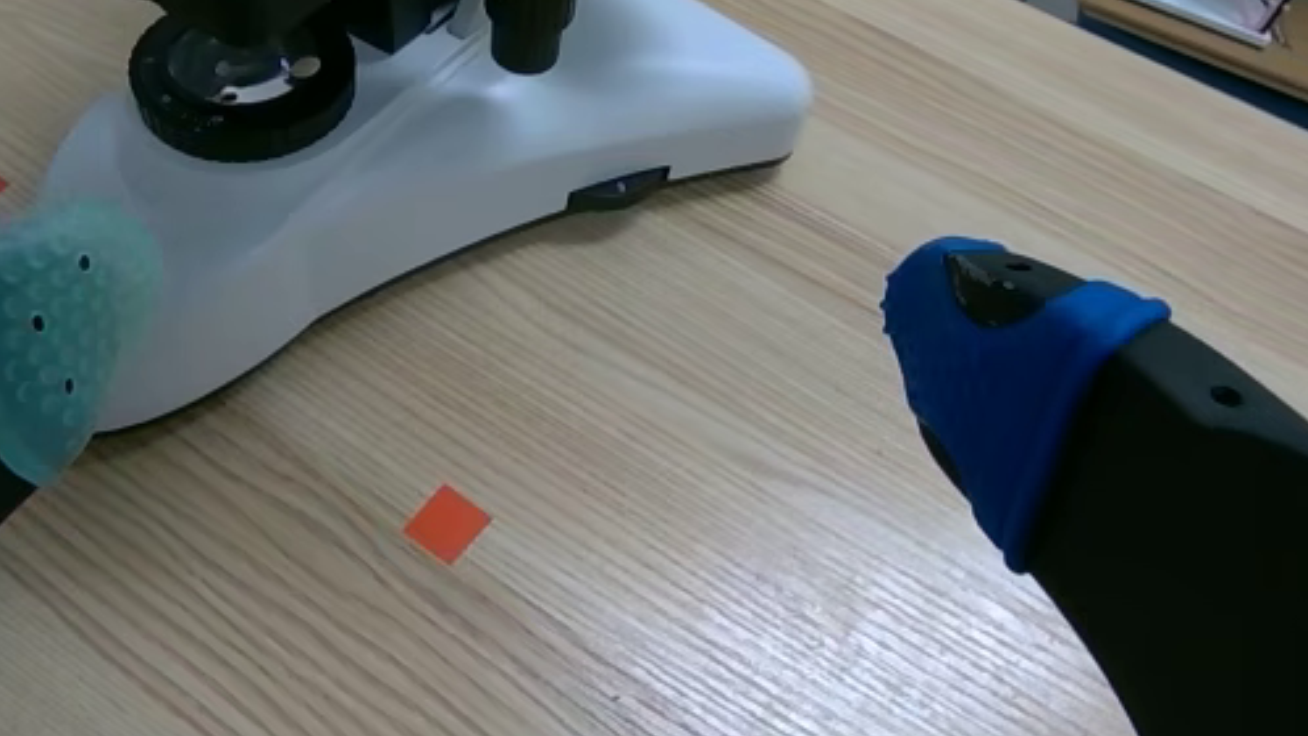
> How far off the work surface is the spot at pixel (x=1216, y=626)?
22.9 centimetres
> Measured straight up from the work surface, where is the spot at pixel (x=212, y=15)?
17.6 centimetres
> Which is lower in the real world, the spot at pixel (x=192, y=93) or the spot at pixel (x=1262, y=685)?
the spot at pixel (x=192, y=93)
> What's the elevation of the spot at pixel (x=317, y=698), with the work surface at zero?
0.0 centimetres
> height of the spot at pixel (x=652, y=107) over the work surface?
4.7 centimetres
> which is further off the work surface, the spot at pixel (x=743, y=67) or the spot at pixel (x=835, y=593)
the spot at pixel (x=743, y=67)
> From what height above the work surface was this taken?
30.1 centimetres
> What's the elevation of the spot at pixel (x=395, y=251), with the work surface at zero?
3.0 centimetres
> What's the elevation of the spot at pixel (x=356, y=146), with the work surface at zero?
6.9 centimetres
